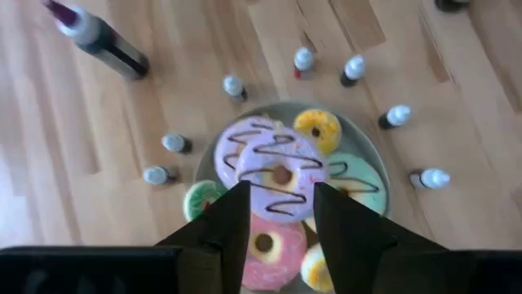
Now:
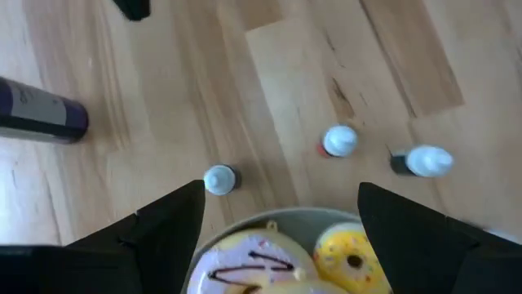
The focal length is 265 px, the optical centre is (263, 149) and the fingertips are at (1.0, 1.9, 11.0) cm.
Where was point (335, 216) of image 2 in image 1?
[303, 105]
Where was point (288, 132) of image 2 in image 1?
[276, 67]
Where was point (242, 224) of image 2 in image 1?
[247, 113]
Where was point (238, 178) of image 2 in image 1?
[244, 91]
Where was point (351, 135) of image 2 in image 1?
[309, 53]
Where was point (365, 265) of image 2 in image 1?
[321, 131]
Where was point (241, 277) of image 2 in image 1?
[246, 137]
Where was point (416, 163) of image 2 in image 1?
[348, 68]
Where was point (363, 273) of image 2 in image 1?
[320, 137]
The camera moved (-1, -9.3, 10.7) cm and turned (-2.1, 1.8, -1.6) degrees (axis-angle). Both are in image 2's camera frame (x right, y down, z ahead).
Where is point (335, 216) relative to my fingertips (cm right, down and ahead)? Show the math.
Same point in image 1: (303, 105)
Lens distortion: small
With the camera's turn undone = (303, 105) rotated by (2.1, -1.8, 1.6) degrees = (296, 96)
Disparity in y = 96 - 216 = -120 px
Pixels from centre = 96 - 149 = -53 px
Depth = (focal length × move down - pixels from centre × move ahead) / disparity = (265 × (-9.3) - (-53) × 10.7) / (-120) = (-2464.5 - (-567.1)) / (-120) = -1897.4 / (-120) = 15.8 cm
Right of the camera = (x - centre x) × depth / focal length = (335 - 263) × 15.8 / 265 = 4.3 cm
Down from the camera = (y - centre y) × depth / focal length = (216 - 149) × 15.8 / 265 = 4.0 cm
From the fingertips = (right, down, depth) - fingertips = (4.3, 4.0, 15.8) - (1.0, 1.9, 11.0) = (3.3, 2.1, 4.8) cm
If I closed now, would that point be between the fingertips? no
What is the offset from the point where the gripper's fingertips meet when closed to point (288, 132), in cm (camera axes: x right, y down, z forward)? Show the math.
Same point in image 1: (276, 67)
Lens distortion: small
With the camera's turn undone = (276, 67) rotated by (2.1, -1.8, 1.6) degrees = (270, 57)
Disparity in y = 57 - 132 = -75 px
Pixels from centre = 57 - 149 = -92 px
Depth = (focal length × move down - pixels from centre × move ahead) / disparity = (265 × (-9.3) - (-92) × 10.7) / (-75) = (-2464.5 - (-984.4)) / (-75) = -1480.1 / (-75) = 19.7 cm
Right of the camera = (x - centre x) × depth / focal length = (288 - 263) × 19.7 / 265 = 1.9 cm
Down from the camera = (y - centre y) × depth / focal length = (132 - 149) × 19.7 / 265 = -1.3 cm
From the fingertips = (right, down, depth) - fingertips = (1.9, -1.3, 19.7) - (1.0, 1.9, 11.0) = (0.9, -3.2, 8.7) cm
If I closed now, would that point be between the fingertips? no
